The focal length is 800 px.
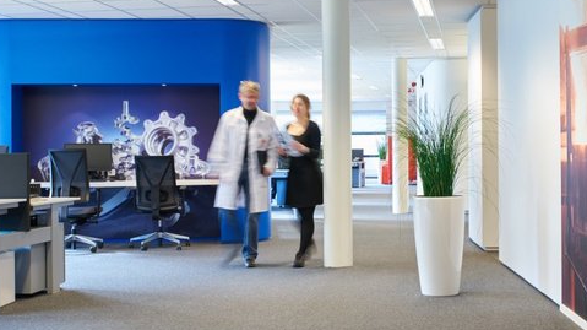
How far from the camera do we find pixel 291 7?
8466mm

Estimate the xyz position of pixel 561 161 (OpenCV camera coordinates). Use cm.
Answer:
(168, -2, 494)

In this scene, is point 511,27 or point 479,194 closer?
point 511,27

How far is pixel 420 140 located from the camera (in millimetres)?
5485

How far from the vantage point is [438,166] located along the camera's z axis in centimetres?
549

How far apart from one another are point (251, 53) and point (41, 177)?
2828 millimetres

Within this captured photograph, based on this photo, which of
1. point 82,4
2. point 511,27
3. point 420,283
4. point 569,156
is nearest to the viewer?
point 569,156

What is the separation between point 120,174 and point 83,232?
781 millimetres

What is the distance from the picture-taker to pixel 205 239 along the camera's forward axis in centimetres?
934

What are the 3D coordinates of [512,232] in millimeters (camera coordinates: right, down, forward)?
(1872, 576, 6781)

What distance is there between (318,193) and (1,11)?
4204 millimetres

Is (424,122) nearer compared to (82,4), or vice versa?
(424,122)

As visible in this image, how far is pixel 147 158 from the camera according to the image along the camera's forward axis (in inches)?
333

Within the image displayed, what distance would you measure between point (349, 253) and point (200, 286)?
1574 millimetres

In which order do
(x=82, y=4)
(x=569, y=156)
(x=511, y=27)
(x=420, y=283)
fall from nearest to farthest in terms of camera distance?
(x=569, y=156) → (x=420, y=283) → (x=511, y=27) → (x=82, y=4)

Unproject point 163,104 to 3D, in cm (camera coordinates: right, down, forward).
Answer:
(-153, -71, 956)

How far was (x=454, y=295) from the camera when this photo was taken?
560 cm

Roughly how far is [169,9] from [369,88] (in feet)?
39.5

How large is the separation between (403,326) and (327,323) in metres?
0.46

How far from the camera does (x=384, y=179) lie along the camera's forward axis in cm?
2267

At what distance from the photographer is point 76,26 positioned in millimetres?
9212

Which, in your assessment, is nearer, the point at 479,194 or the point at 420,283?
the point at 420,283

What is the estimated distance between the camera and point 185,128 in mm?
9559
